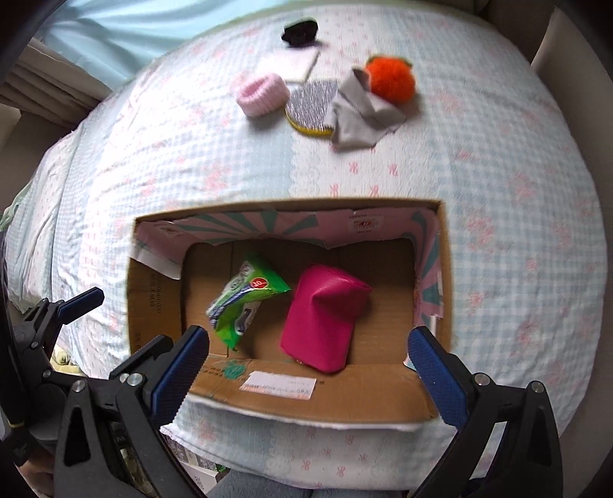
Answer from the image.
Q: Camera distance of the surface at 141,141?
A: Roughly 0.375 m
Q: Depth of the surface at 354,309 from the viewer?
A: Roughly 0.227 m
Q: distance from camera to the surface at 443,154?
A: Roughly 0.238 m
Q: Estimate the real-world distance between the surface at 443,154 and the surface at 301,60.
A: Roughly 0.284 m
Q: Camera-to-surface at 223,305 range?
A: Roughly 0.222 m
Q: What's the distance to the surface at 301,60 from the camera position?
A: Roughly 0.294 m
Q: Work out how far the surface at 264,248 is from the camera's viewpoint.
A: Roughly 0.276 m
